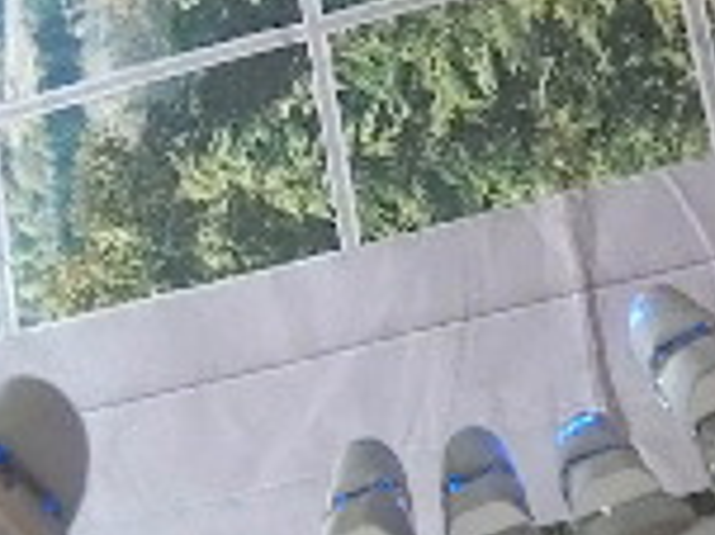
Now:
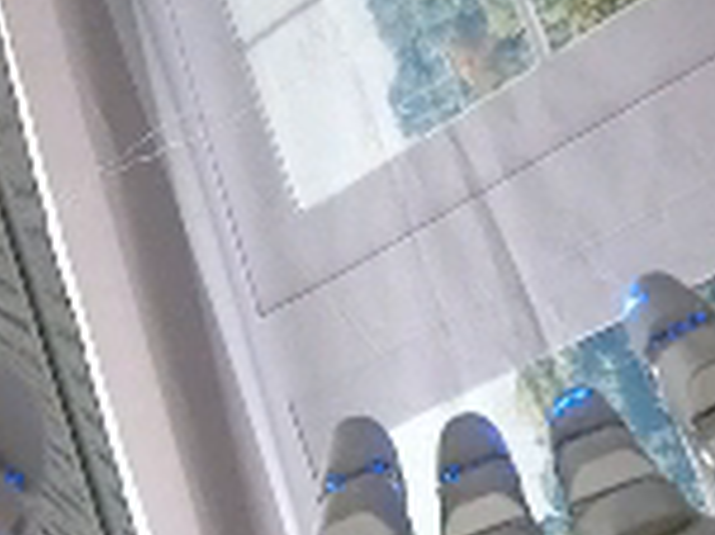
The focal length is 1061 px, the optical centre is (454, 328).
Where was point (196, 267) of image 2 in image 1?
out of view
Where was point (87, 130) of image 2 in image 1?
out of view
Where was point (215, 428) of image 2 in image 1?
out of view
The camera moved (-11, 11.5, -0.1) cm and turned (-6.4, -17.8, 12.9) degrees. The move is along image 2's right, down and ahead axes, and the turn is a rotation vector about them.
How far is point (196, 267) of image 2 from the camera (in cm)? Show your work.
Match in image 1: out of view, so can't triangulate
Estimated depth ≈ 75.1 cm
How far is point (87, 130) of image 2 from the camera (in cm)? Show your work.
Match in image 1: out of view, so can't triangulate
Estimated depth ≈ 76.4 cm
